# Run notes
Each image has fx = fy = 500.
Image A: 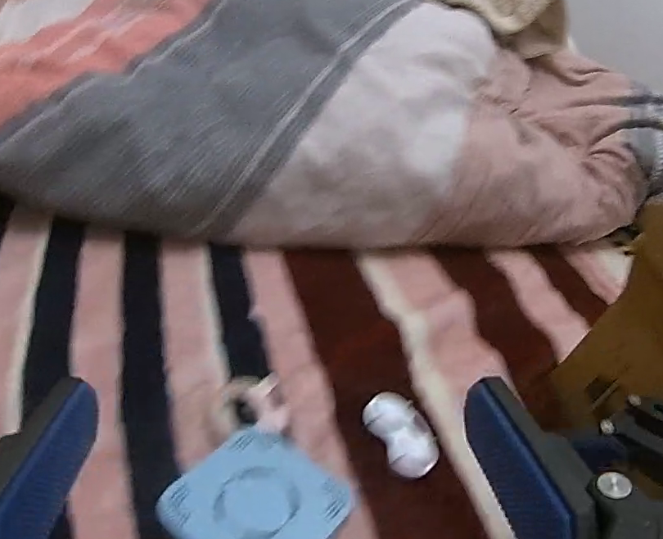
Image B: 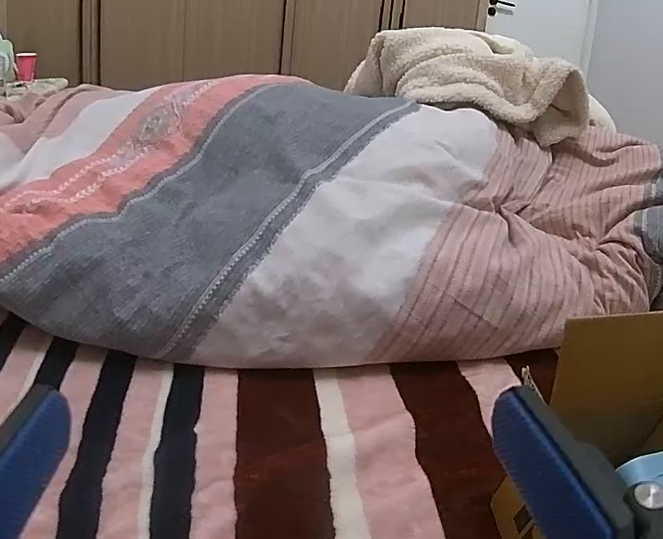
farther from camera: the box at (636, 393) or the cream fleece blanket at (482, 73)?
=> cream fleece blanket
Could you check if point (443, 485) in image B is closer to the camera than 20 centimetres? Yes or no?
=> No.
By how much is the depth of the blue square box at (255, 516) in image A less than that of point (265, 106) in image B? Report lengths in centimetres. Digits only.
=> 41.3
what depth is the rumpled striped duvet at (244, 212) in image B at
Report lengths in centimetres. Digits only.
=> 51.7
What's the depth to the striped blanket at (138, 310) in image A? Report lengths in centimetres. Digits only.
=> 34.7
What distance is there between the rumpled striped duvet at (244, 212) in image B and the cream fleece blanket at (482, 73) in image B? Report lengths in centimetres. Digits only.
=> 51.9
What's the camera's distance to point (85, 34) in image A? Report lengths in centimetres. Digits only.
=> 45.7
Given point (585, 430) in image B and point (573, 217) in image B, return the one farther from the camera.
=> point (573, 217) in image B
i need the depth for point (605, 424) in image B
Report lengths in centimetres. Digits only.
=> 32.4
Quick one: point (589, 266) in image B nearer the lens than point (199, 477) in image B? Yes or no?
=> No.
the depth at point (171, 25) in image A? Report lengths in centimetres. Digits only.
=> 48.9
